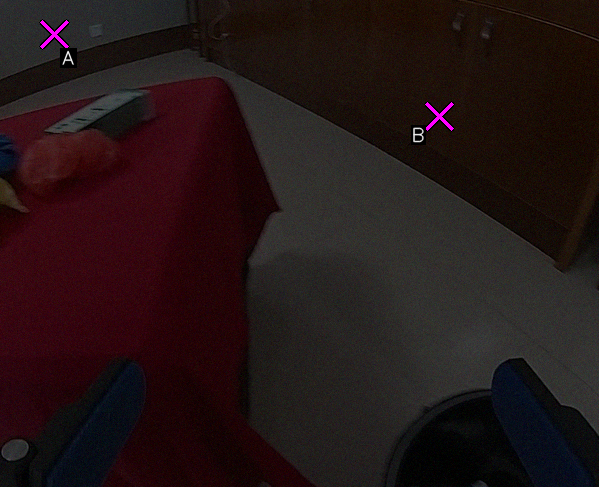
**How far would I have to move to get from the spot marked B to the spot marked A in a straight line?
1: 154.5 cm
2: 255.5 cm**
2

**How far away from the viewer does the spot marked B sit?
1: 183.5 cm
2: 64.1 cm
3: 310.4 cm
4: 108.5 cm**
4

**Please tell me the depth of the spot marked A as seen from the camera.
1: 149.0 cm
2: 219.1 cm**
2

